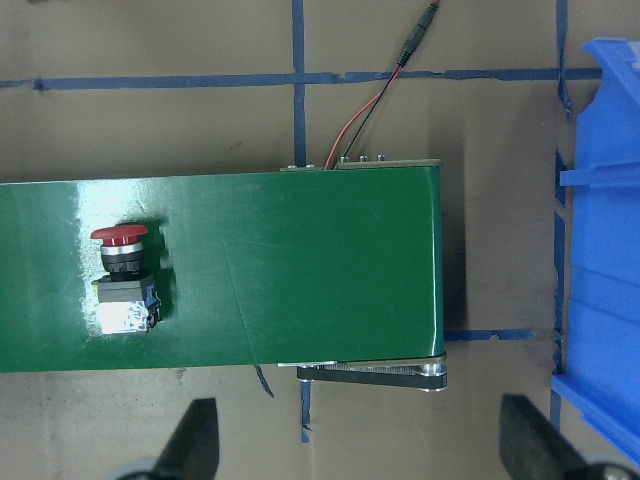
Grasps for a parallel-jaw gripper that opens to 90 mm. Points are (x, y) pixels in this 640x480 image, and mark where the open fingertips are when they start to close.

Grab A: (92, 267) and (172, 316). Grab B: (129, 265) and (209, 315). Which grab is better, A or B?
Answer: A

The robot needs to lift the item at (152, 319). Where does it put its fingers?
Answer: [[87, 284], [165, 274]]

